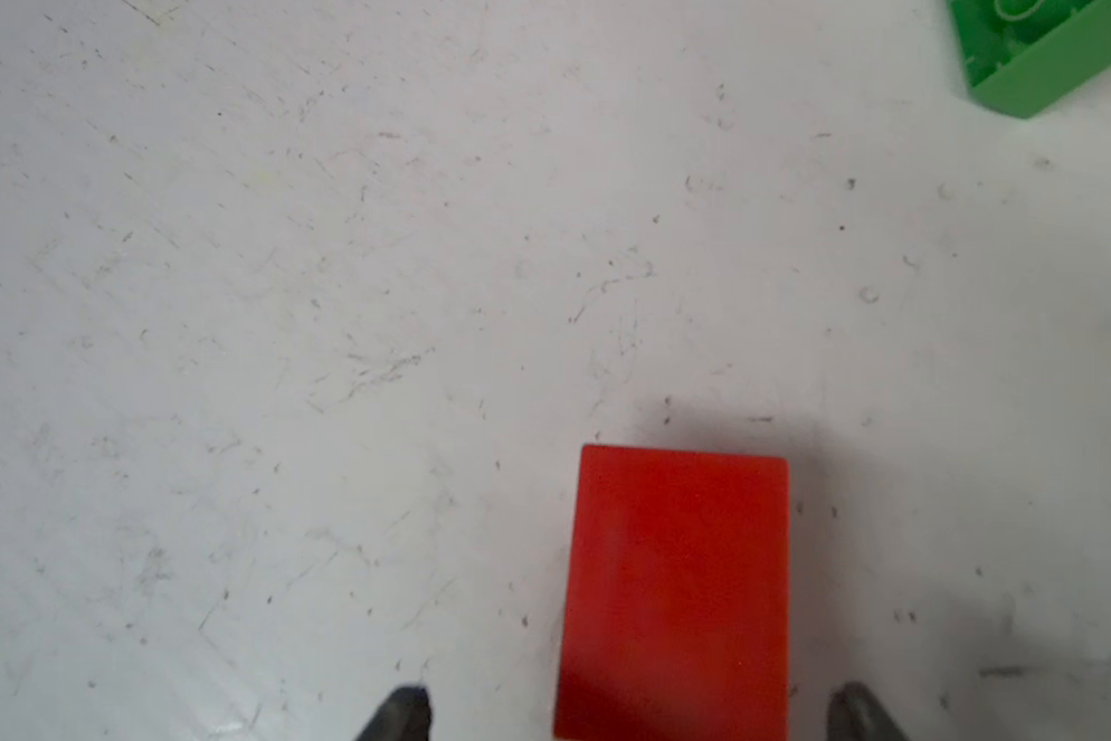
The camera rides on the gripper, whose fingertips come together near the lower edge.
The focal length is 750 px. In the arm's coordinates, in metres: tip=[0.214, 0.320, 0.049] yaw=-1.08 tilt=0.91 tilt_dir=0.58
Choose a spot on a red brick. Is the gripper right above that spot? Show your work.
Red brick: at (671, 597)
Where the gripper would land: (639, 723)
Gap right in the image ≈ 0.004 m
Gap up in the image ≈ 0.015 m
Image right, in the arm's axes = (cos(yaw), sin(yaw)) = (cos(-1.08), sin(-1.08)) = (0.471, -0.882)
Image up, in the arm's axes = (-sin(yaw), cos(yaw)) = (0.882, 0.471)
Move = gap right × image right + gap up × image up = 0.004 × (0.471, -0.882) + 0.015 × (0.882, 0.471) = (0.015, 0.004) m
Target = tip + move = (0.214, 0.320) + (0.015, 0.004) = (0.229, 0.324) m
Distance to move = √(0.015² + 0.004²) = 0.016 m
Lined up (within 0.02 m)? 0.016 < 0.02, so yes
